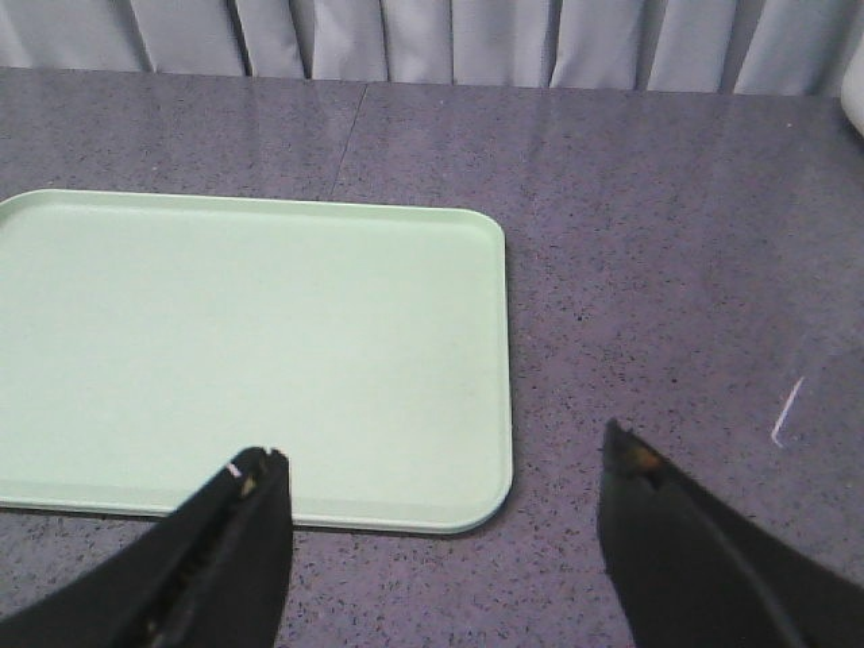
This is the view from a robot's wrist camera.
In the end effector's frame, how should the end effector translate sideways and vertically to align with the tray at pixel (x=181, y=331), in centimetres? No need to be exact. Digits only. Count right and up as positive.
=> (-16, -9)
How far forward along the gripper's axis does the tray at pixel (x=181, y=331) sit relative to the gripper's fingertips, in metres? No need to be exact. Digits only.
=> 0.28
